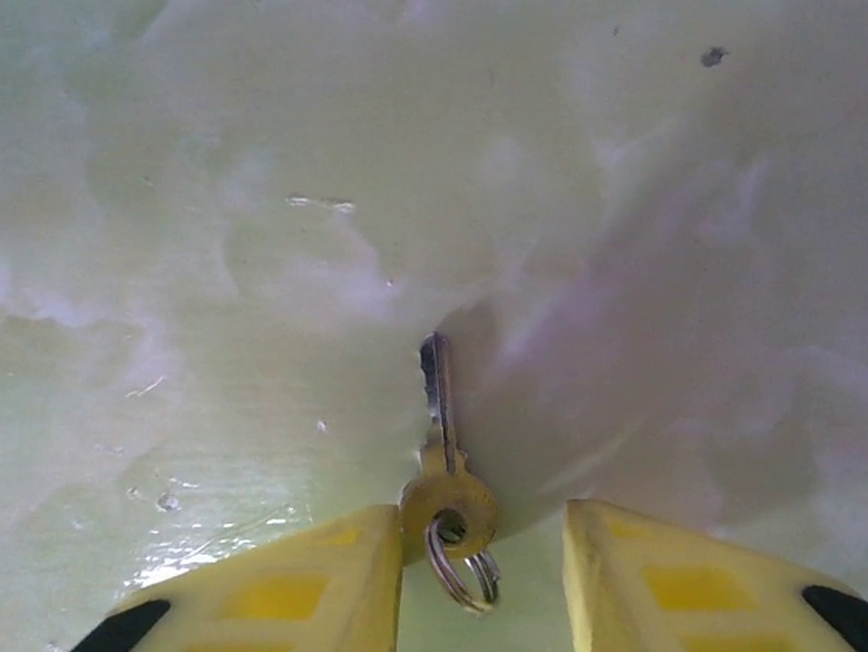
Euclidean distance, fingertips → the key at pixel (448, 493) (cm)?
0.9 centimeters
